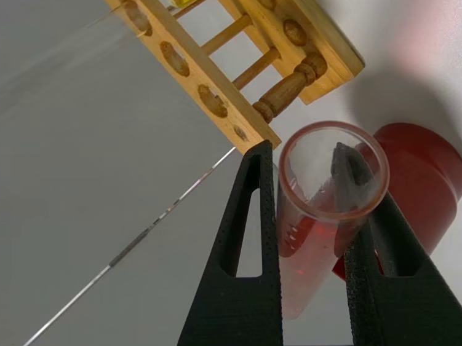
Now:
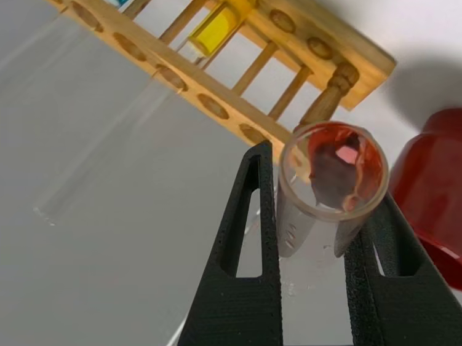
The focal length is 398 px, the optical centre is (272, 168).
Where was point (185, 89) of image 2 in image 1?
[148, 33]
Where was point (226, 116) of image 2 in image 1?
[185, 73]
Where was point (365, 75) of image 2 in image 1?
[333, 70]
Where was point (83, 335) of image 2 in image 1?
out of view
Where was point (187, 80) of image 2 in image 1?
[155, 23]
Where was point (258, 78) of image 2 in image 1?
[220, 53]
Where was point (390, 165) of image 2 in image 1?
hidden
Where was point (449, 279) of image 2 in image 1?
hidden
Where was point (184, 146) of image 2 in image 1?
[125, 106]
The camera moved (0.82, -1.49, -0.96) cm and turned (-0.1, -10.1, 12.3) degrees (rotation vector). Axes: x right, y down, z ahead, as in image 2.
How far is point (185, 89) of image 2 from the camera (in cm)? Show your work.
Same point in image 1: (148, 33)
Lens distortion: small
Corrected for the turn = (148, 33) rotated by (0.1, 10.1, -12.3) degrees = (197, 59)
Parallax in y = 59 - 89 = -30 px
Pixels from centre = 59 - 168 = -109 px
Depth = (focal length * move down - pixels from centre * move ahead) / parallax = (398 * (-1.49) - (-109) * (-0.96)) / (-30) = (-593.02 - 104.64) / (-30) = -697.66 / (-30) = 23.3 cm
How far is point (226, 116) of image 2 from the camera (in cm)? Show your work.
Same point in image 1: (185, 73)
Lens distortion: small
Corrected for the turn = (185, 73) rotated by (0.1, 10.1, -12.3) degrees = (238, 88)
Parallax in y = 88 - 116 = -28 px
Pixels from centre = 88 - 168 = -80 px
Depth = (focal length * move down - pixels from centre * move ahead) / parallax = (398 * (-1.49) - (-80) * (-0.96)) / (-28) = (-593.02 - 76.8) / (-28) = -669.82 / (-28) = 23.9 cm
